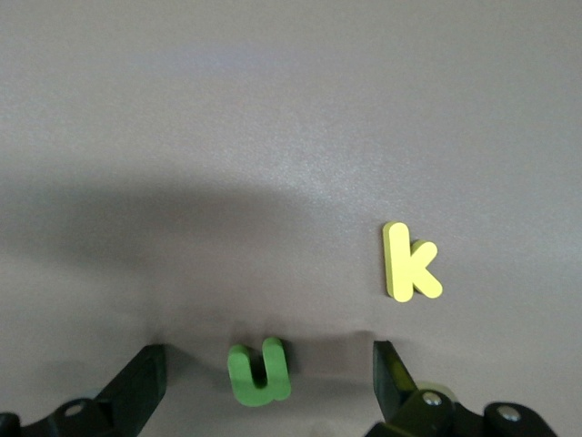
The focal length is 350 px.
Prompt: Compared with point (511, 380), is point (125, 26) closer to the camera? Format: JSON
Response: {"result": true}

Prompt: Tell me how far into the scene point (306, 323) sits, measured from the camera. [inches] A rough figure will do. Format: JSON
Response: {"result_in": 6}

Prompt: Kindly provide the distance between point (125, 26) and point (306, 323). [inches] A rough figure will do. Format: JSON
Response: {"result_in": 5}

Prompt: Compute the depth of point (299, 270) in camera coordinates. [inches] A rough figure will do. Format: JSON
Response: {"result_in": 6}

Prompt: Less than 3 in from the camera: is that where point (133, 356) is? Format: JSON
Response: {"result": false}

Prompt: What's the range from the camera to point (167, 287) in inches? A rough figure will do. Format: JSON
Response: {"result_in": 6}

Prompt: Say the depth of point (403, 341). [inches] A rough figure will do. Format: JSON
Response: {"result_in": 6}

